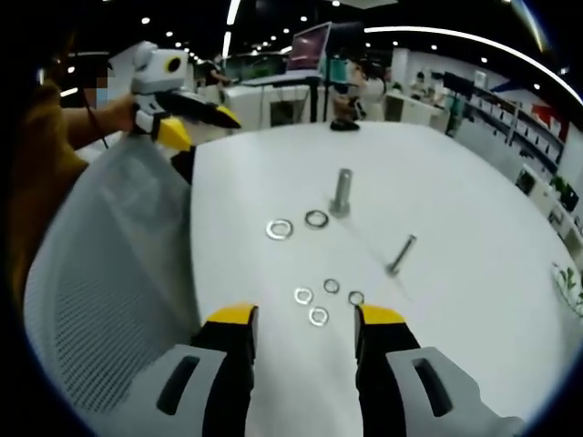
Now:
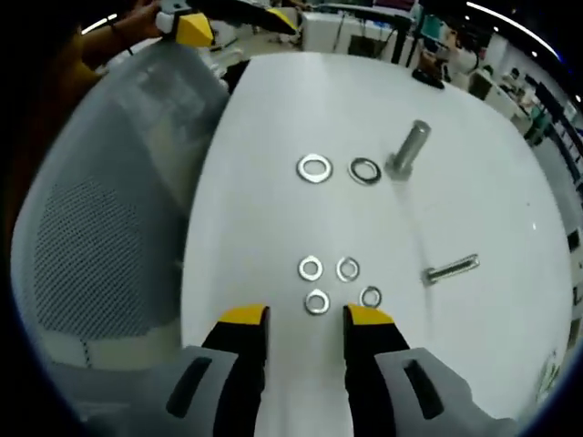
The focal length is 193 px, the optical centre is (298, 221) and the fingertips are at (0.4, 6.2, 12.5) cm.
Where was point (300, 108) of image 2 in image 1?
[251, 186]
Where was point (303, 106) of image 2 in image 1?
[254, 184]
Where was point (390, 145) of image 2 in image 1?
[327, 193]
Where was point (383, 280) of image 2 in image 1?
[359, 285]
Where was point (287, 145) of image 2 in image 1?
[252, 218]
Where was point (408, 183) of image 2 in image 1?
[350, 216]
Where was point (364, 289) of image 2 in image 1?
[348, 295]
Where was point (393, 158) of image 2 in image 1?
[333, 203]
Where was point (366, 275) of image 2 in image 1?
[345, 285]
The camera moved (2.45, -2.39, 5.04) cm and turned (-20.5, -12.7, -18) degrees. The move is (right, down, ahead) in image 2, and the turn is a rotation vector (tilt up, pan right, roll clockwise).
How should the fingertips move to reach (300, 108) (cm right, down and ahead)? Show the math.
Same point in image 1: (251, 186)
Lens distortion: too large to triangulate
Depth by eye ≈ 23.0 cm
Right of the camera ≈ 0.2 cm
Down from the camera ≈ -15.3 cm
From the fingertips = (right, down, depth) − fingertips = (0.2, -15.3, 23.0) − (0.4, 6.2, 12.5) = (-0.2, -21.5, 10.5) cm
Between the fingers? no
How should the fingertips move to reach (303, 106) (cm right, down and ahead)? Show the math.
Same point in image 1: (254, 184)
Lens distortion: too large to triangulate
Depth by eye ≈ 23.2 cm
Right of the camera ≈ 0.7 cm
Down from the camera ≈ -15.8 cm
From the fingertips = (right, down, depth) − fingertips = (0.7, -15.8, 23.2) − (0.4, 6.2, 12.5) = (0.3, -22.0, 10.7) cm
Between the fingers? no
